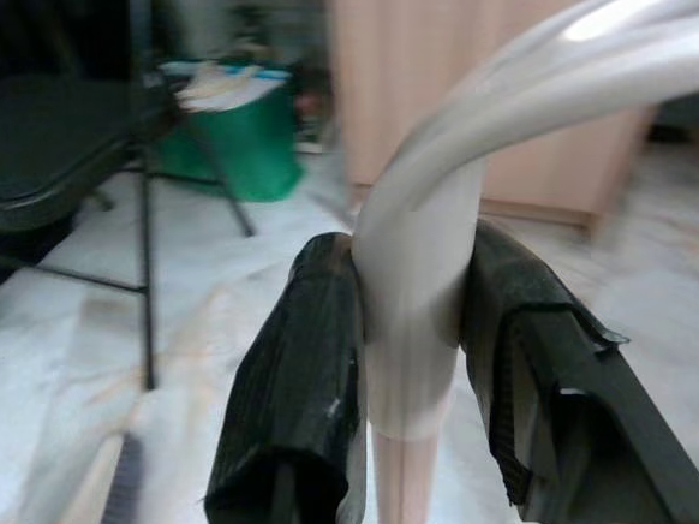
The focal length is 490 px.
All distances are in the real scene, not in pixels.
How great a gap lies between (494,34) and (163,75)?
0.582 m

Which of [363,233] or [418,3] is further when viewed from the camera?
[418,3]

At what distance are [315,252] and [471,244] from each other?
0.026 m

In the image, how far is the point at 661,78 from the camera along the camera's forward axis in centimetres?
6.7

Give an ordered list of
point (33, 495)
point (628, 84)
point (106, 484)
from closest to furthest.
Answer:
point (628, 84)
point (106, 484)
point (33, 495)

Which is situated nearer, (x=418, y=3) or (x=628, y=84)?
(x=628, y=84)

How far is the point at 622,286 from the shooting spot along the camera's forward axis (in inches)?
38.43

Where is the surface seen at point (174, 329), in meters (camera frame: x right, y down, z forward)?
(-0.361, 0.141, 1.011)

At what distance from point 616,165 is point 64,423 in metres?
1.138

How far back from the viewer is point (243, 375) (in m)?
0.065

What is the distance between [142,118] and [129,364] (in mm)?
472

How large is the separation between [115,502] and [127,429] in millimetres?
124

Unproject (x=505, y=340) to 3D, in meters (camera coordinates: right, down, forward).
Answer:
(0.022, 0.011, 0.068)

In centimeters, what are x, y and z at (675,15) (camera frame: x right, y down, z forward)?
(4.7, -3.6, 6.9)

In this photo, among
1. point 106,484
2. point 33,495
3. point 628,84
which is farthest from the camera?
point 33,495

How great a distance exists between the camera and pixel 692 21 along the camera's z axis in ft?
0.220

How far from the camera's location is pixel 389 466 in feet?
0.386

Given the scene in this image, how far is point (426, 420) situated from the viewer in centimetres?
10.7

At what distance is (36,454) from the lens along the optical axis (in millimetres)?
856

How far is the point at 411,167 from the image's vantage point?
0.066 meters

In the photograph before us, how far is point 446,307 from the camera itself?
0.083 meters

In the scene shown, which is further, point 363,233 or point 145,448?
point 145,448
